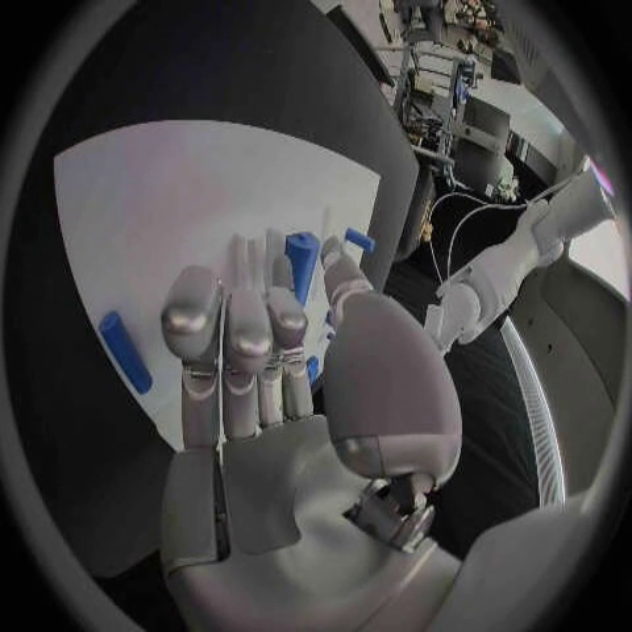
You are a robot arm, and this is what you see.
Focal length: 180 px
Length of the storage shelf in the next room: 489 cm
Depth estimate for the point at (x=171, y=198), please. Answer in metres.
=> 0.075
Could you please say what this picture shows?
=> A fisheye view shows a metallic robot hand reaching over a white surface with several blue objects on it.
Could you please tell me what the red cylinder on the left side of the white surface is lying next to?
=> The cylinder on the left side of the white surface is blue, not red.
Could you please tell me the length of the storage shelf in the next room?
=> The storage shelf in the next room is 489 cm long.
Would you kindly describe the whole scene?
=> A grey robot hand with jointed fingers is held over a white surface where blue pieces are scattered. Dark areas surround the white surface, and a pale robotic arm is visible on the right. Cluttered equipment and cables can be seen in the background near the top right.
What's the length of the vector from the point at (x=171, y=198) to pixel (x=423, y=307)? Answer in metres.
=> 2.090
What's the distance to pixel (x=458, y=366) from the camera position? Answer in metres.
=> 1.184
